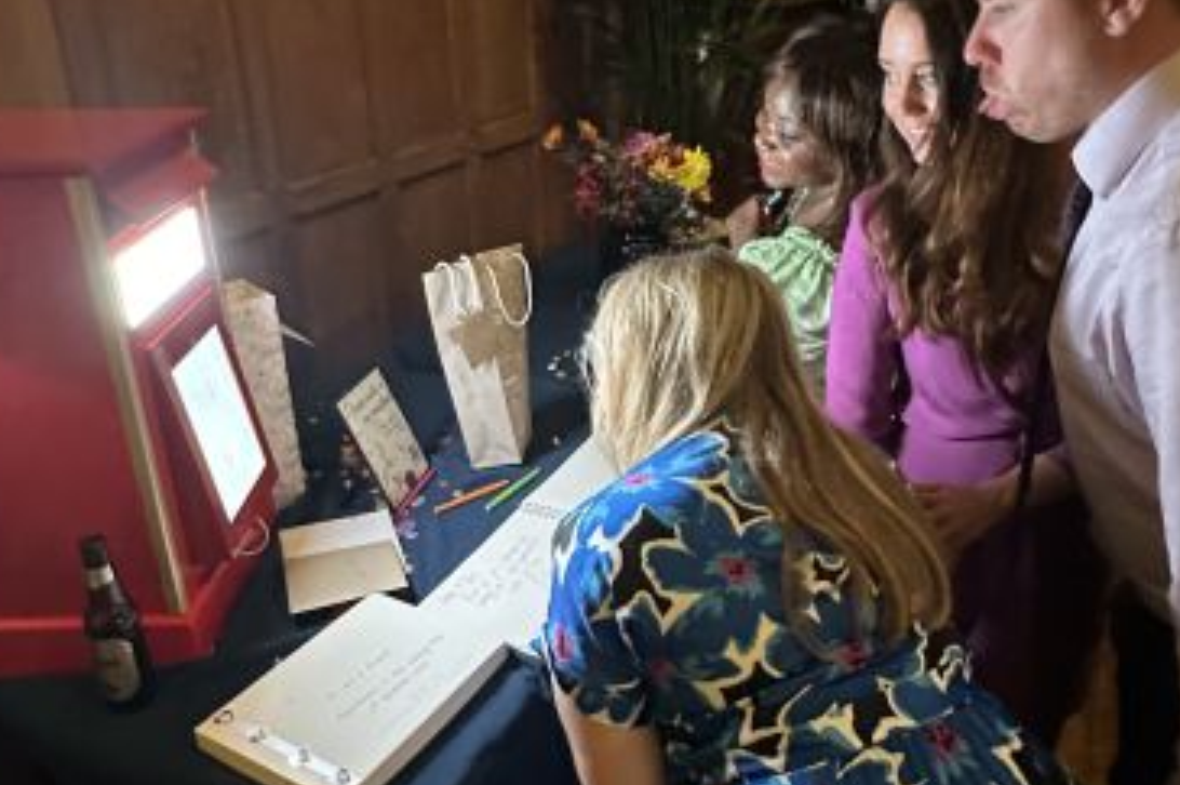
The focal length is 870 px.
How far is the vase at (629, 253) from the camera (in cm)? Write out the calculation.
Opposite edges: (601, 269), (665, 235)
Actual size ≈ 15.4 cm
Size in pixels = sqrt((665 - 601)^2 + (269 - 235)^2) = 72 px
Depth = focal length * actual size / size in pixels = 870 * 15.4 / 72 = 186.1 cm
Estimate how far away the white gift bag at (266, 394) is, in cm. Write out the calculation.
Opposite edges: (240, 278), (303, 495)
Actual size ≈ 30.9 cm
Size in pixels = sqrt((303 - 240)^2 + (495 - 278)^2) = 226 px
Depth = focal length * actual size / size in pixels = 870 * 30.9 / 226 = 119.0 cm
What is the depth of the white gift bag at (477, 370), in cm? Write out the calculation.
Opposite edges: (471, 254), (515, 464)
Actual size ≈ 32.1 cm
Size in pixels = sqrt((515 - 471)^2 + (464 - 254)^2) = 215 px
Depth = focal length * actual size / size in pixels = 870 * 32.1 / 215 = 129.9 cm
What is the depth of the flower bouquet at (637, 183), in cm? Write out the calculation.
Opposite edges: (541, 144), (712, 176)
Actual size ≈ 35.7 cm
Size in pixels = sqrt((712 - 541)^2 + (176 - 144)^2) = 174 px
Depth = focal length * actual size / size in pixels = 870 * 35.7 / 174 = 178.5 cm
